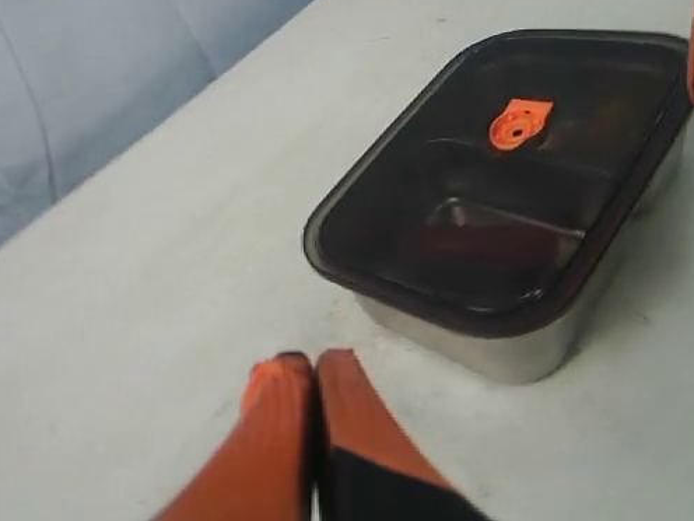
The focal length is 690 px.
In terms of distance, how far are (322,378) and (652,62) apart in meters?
0.356

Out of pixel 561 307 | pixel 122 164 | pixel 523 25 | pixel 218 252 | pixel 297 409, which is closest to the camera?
pixel 297 409

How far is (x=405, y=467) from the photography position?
82 millimetres

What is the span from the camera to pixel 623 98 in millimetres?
392

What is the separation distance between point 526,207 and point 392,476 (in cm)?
33.6

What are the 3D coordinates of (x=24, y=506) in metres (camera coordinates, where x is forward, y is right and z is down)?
(0.412, -0.192, 0.146)

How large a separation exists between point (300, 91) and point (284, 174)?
115 millimetres

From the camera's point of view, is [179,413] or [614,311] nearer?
[614,311]

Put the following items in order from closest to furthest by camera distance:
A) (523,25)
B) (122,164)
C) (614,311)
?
(614,311)
(523,25)
(122,164)

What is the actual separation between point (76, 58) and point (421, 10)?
334mm

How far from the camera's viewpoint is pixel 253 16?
2.446 feet

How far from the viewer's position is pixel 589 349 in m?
0.376

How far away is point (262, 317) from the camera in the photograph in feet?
1.501

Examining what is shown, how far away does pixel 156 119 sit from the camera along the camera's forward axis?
721 mm

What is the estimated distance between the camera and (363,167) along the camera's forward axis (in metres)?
0.418

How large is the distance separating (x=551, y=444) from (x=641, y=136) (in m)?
0.165

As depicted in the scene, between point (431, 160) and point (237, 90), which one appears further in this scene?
point (237, 90)

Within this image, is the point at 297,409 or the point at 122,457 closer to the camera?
the point at 297,409

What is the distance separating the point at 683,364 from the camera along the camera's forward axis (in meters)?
0.356

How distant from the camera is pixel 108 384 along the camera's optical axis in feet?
1.499

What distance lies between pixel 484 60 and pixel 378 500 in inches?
16.41

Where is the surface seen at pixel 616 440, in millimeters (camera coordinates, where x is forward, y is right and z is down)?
(342, 126, 84)

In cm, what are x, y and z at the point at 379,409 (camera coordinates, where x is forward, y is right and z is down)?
(9.7, 0.4, 2.0)
